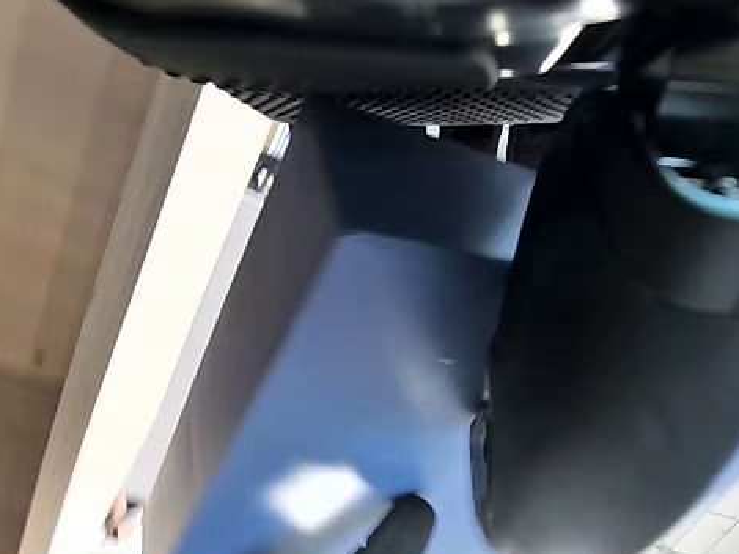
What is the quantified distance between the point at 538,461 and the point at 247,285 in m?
0.07

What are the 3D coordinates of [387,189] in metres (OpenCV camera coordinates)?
(0.003, -0.015, 0.081)

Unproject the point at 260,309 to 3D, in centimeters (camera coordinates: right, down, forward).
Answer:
(-2.2, 0.6, 9.9)

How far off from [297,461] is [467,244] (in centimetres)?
6.8

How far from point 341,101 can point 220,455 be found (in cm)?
8.2

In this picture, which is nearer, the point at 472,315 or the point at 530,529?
the point at 530,529

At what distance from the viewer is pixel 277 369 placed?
0.301 feet

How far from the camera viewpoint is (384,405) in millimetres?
102

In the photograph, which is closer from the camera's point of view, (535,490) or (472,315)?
(535,490)

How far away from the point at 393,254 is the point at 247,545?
10.3cm

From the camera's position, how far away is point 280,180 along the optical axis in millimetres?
95

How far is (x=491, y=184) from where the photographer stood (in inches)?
3.29

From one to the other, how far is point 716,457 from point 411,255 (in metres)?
0.05

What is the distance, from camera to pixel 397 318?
0.283 ft

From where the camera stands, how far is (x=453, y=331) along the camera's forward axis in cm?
8.9

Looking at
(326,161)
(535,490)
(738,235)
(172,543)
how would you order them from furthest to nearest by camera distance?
(172,543) → (326,161) → (535,490) → (738,235)

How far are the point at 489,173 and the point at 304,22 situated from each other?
46 mm

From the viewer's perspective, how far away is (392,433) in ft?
0.36

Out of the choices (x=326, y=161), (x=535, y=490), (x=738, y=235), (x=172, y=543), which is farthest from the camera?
(x=172, y=543)

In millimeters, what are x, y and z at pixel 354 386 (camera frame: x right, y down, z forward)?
(-3, 22, 97)

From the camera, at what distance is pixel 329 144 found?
0.08 m

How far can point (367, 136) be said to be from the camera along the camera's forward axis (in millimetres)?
85

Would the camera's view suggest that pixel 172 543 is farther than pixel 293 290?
Yes
